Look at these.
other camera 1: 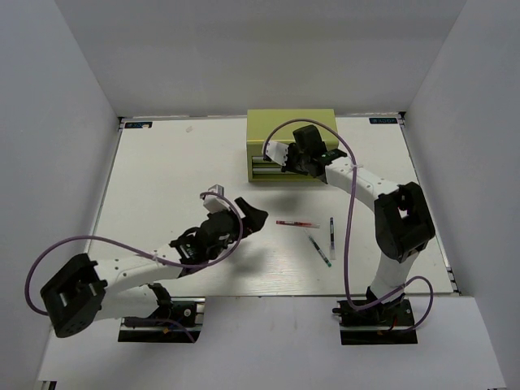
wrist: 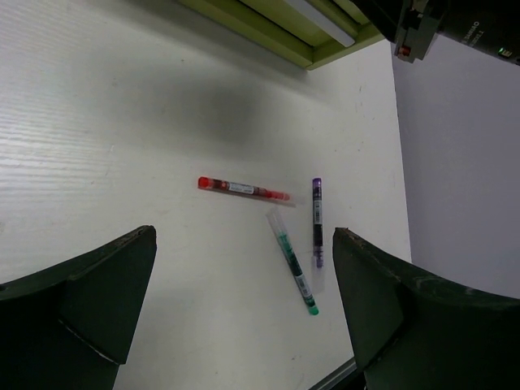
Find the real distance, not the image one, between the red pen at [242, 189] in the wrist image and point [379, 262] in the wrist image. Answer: The segment joining the red pen at [242, 189] in the wrist image and point [379, 262] in the wrist image has a length of 21.5 cm.
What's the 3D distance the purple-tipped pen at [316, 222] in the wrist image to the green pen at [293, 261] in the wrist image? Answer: A string stretched from the purple-tipped pen at [316, 222] in the wrist image to the green pen at [293, 261] in the wrist image would measure 6.7 cm.
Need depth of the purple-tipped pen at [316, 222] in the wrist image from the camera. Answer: Along the camera's viewing axis, the purple-tipped pen at [316, 222] in the wrist image is 39.6 cm out.
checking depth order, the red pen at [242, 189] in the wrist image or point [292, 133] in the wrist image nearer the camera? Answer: In the comparison between the red pen at [242, 189] in the wrist image and point [292, 133] in the wrist image, the closer to the camera is the red pen at [242, 189] in the wrist image.
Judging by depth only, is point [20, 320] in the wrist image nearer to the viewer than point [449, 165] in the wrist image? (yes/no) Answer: Yes.
